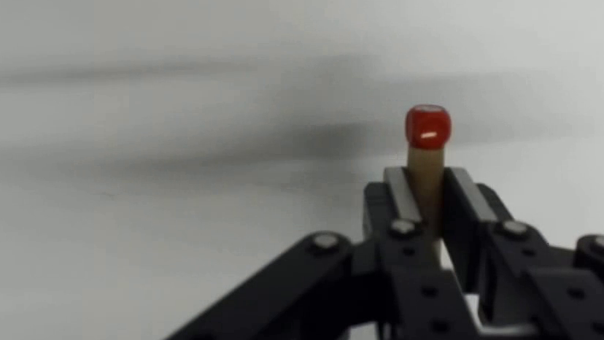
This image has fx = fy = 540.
Prompt: Okay, how far behind point <422, 307> does the sharpie located at <427, 160> sit? Tell me briefly.
Response: That's about 6.6 cm.

Prompt: Okay, how far behind point <537, 254> does point <57, 209> sit? Tell me briefly.
Response: That's about 11.3 cm.

Prompt: What is the distance between the camera and point <268, 32>? Tell me briefly.
Response: Approximately 20.4 cm.

Prompt: Taking 10 cm as the threshold, is point <576, 190> beyond it from the camera? Yes or no?
Response: yes

Prompt: please estimate depth for point <216, 46>
Tell me briefly.
Response: 20.6 cm.

Prompt: How far from point <422, 307> is the sharpie located at <427, 160>? Tell me briefly.
Response: Estimated: 7.3 cm.

Prompt: camera to point <496, 103> distance pls
Tell me briefly.
Response: 21.1 cm from the camera.

